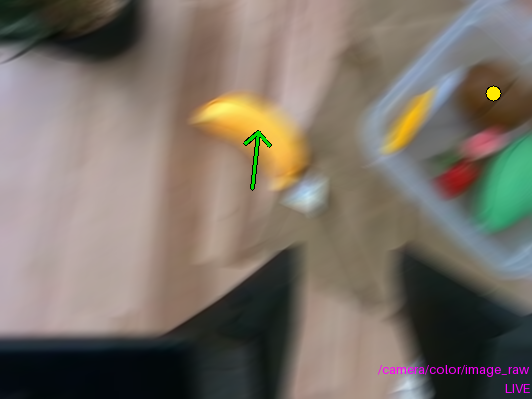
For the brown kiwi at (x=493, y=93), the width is 6.6 centimeters.
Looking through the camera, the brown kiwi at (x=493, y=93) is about 30.0 centimeters away.
